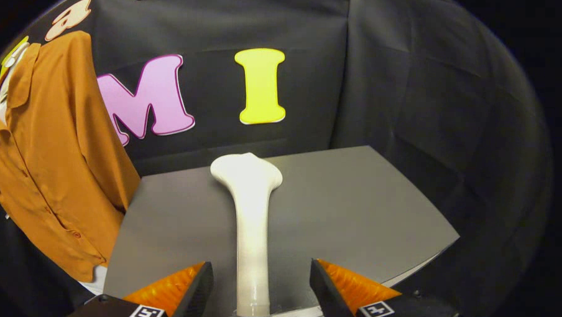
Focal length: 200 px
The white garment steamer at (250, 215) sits 228 millimetres from the camera.
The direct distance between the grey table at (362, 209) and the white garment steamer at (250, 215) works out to 164 millimetres.
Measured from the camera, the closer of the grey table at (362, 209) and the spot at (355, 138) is the grey table at (362, 209).
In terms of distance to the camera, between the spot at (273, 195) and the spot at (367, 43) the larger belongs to the spot at (367, 43).
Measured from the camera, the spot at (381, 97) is 652 millimetres away.
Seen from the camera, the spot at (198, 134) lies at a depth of 664 millimetres.
